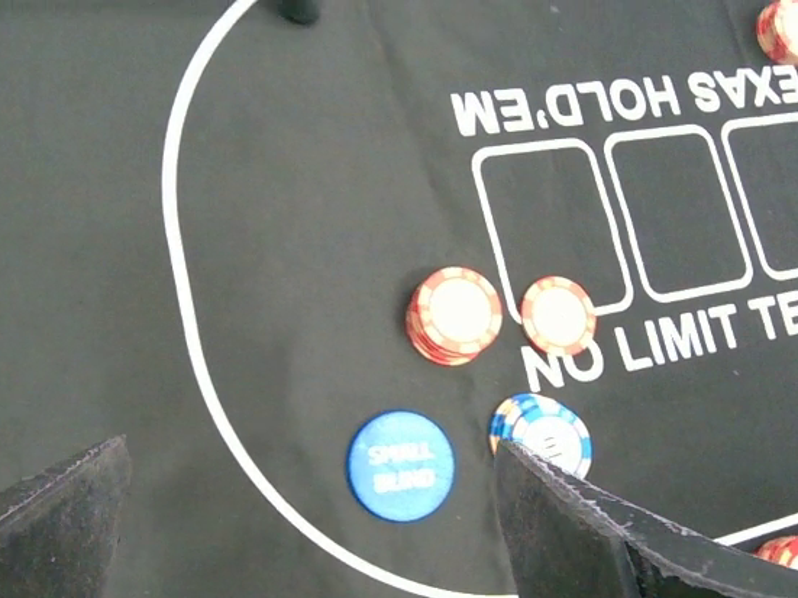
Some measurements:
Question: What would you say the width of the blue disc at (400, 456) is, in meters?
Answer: 0.048

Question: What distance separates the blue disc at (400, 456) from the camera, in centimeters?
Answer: 27.7

